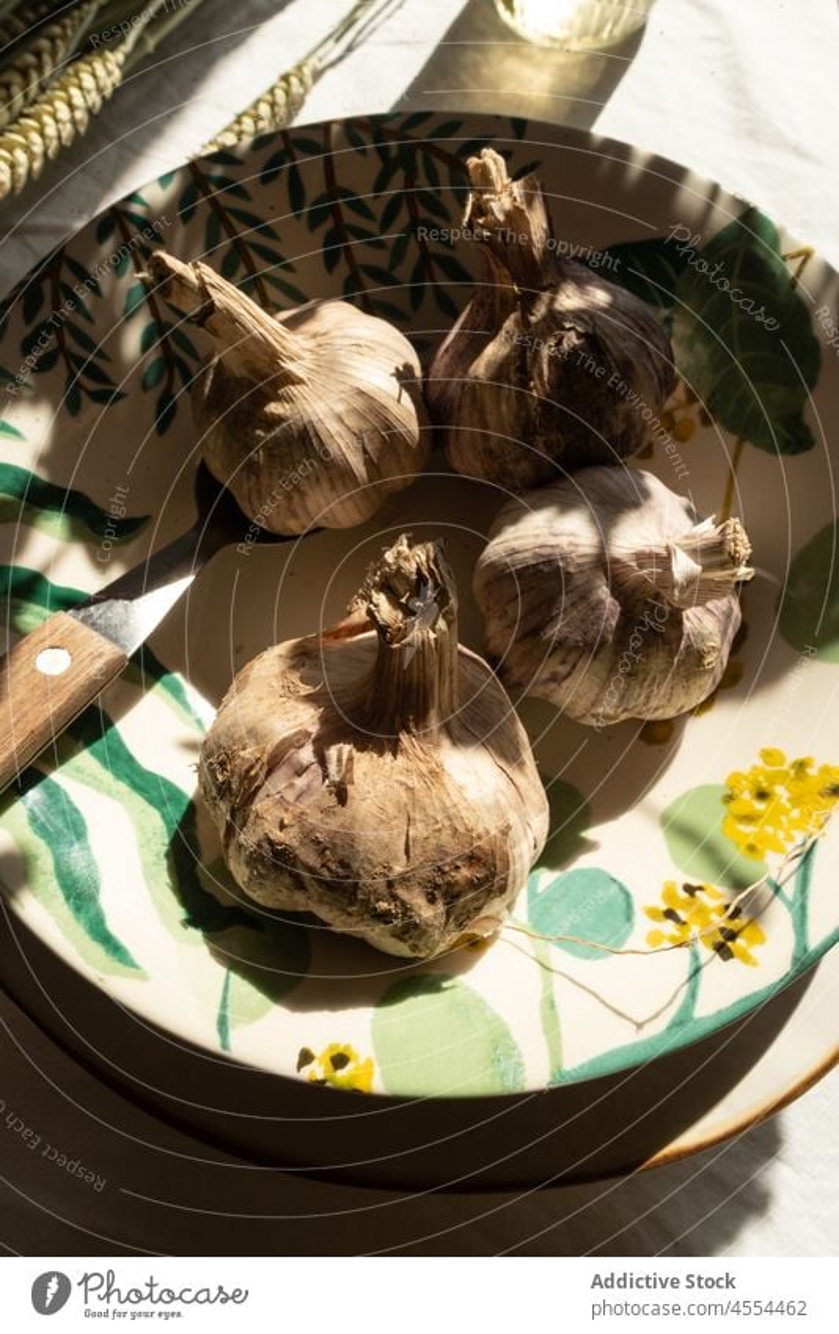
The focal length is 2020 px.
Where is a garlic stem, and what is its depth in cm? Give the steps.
Position in the image: (412, 640)
Edges: (407, 539), (409, 731)
Size in pixels = sqrt((409 - 407)**2 + (731 - 539)**2) = 192 px
Actual size ~ 3.1 cm
Depth = focal length * actual size / size in pixels = 2020 * 3.1 / 192 = 32.6 cm
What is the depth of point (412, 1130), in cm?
34.1
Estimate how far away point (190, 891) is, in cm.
34.9
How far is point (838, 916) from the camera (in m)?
0.333
